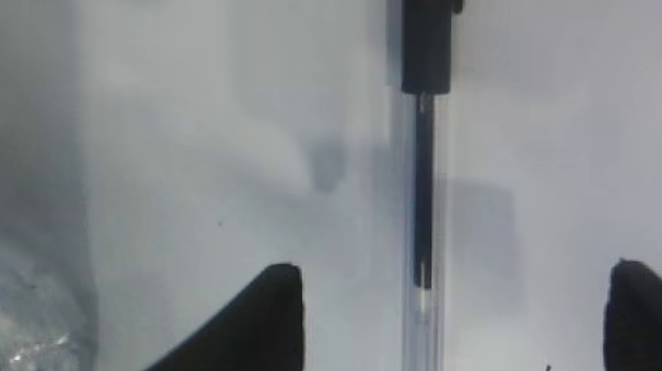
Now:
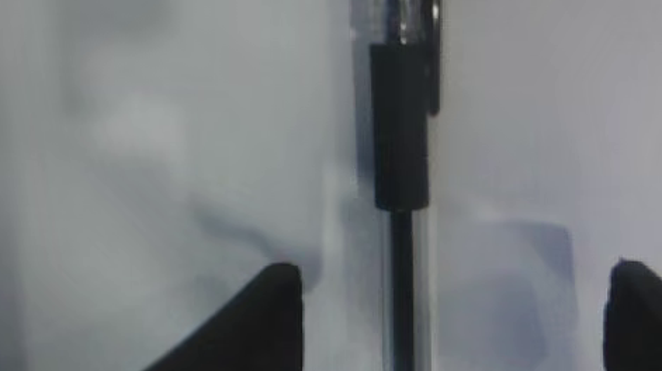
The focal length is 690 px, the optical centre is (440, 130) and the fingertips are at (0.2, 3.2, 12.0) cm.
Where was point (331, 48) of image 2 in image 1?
out of view
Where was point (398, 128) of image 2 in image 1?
[425, 25]
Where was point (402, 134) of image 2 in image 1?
[429, 30]
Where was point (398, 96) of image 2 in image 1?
out of view
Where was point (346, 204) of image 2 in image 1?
[375, 85]
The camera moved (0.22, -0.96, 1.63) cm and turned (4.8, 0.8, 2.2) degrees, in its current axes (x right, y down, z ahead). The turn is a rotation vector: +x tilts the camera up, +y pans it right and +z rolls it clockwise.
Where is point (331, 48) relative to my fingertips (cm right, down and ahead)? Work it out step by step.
Match in image 1: out of view, so can't triangulate
Depth ≈ 12.8 cm
Right of the camera = (x - centre x) * depth / focal length = (331 - 440) * 12.8 / 690 = -2.0 cm
Down from the camera = (y - centre y) * depth / focal length = (48 - 130) * 12.8 / 690 = -1.5 cm
From the fingertips = (right, down, depth) - fingertips = (-2.0, -1.5, 12.8) - (0.2, 3.2, 12.0) = (-2.2, -4.7, 0.8) cm
Would closing now pinch that exact spot? no
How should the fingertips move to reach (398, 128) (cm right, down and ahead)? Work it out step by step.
Match in image 1: (425, 25)
Lens distortion: small
Corrected for the turn = (425, 25) rotated by (-4.8, -0.8, -2.2) degrees = (413, 84)
Parallax in y = 84 - 128 = -44 px
Pixels from centre = 84 - 130 = -46 px
Depth = (focal length * move down - pixels from centre * move ahead) / parallax = (690 * (-0.96) - (-46) * 1.63) / (-44) = (-662.4 - (-74.98)) / (-44) = -587.42 / (-44) = 13.4 cm
Right of the camera = (x - centre x) * depth / focal length = (398 - 440) * 13.4 / 690 = -0.8 cm
Down from the camera = (y - centre y) * depth / focal length = (128 - 130) * 13.4 / 690 = 0.0 cm
From the fingertips = (right, down, depth) - fingertips = (-0.8, 0.0, 13.4) - (0.2, 3.2, 12.0) = (-1.0, -3.2, 1.4) cm
Would closing now pinch that exact spot? no
